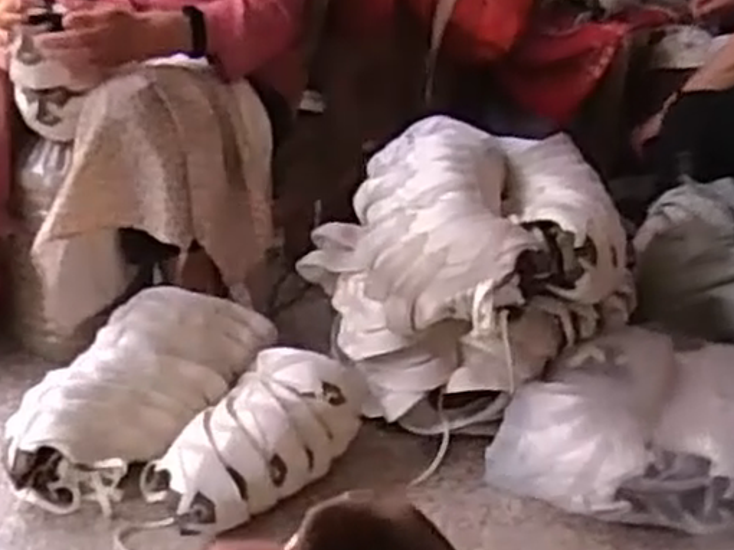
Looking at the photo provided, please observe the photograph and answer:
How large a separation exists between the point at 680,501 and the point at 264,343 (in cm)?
60.5

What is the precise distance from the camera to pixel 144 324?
1.351 metres

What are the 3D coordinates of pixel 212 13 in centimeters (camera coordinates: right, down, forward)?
(-21.7, -36.8, 144.5)

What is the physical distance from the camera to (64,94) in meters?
1.346

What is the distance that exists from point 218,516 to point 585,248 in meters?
0.551

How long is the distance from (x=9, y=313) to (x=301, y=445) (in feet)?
1.815

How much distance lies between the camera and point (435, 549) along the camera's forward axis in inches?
19.11

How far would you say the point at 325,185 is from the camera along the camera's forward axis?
185.7cm

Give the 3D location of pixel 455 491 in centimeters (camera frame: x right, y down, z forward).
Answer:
(11.7, 28.6, 132.6)

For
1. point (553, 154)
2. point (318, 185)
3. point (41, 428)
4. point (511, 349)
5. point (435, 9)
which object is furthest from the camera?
point (435, 9)

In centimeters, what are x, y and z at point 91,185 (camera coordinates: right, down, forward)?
(-35.5, -11.6, 132.6)

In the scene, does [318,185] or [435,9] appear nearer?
[318,185]

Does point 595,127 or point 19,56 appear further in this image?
point 595,127

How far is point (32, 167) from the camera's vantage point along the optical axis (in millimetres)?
1394

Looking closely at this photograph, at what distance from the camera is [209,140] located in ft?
4.562

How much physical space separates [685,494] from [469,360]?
32.0cm

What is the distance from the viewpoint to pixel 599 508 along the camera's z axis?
1.207 meters

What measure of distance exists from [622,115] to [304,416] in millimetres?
1133

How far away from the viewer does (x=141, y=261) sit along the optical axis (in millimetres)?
1492

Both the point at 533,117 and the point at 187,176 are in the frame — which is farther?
the point at 533,117

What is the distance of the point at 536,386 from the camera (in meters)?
1.308

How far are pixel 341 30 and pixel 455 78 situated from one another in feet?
1.206

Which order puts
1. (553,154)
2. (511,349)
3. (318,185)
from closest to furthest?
(511,349) → (553,154) → (318,185)
